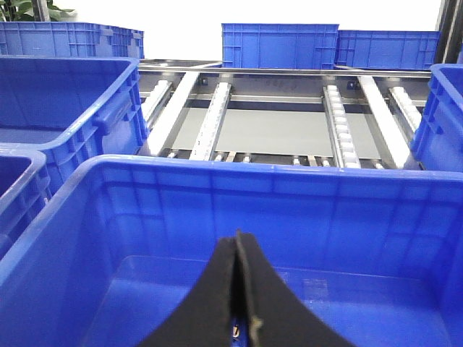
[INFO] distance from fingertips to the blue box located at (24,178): 34.2 centimeters.
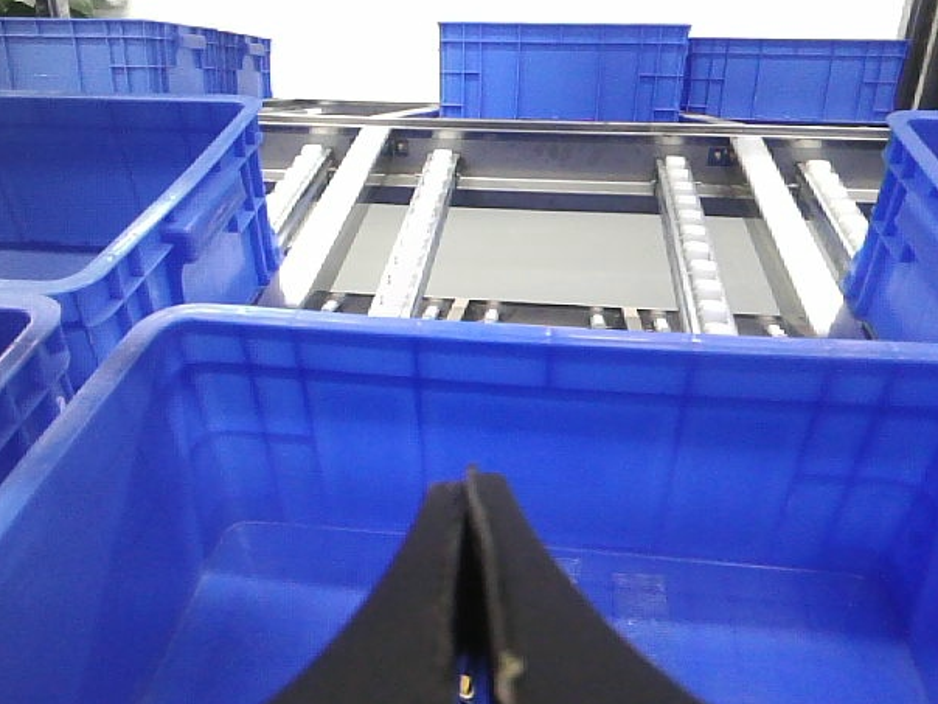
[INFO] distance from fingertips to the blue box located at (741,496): 35.4 centimeters.
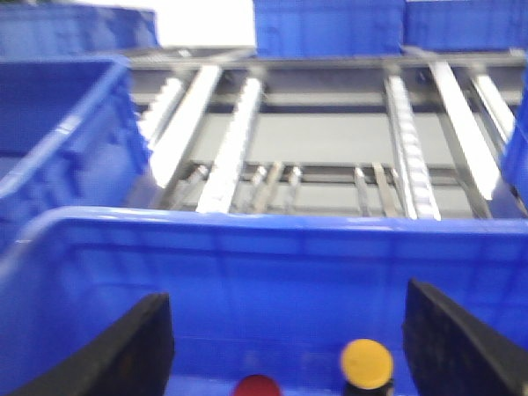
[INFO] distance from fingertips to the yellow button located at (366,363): 24.4 centimeters.
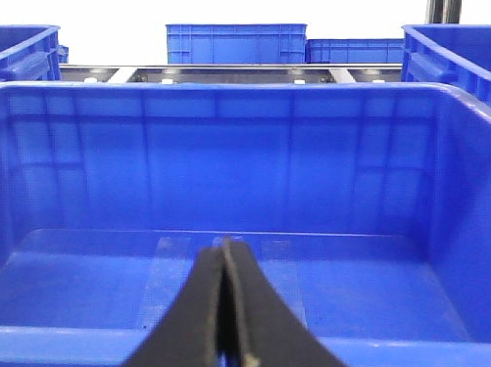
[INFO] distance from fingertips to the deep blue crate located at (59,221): 43.0 centimeters.
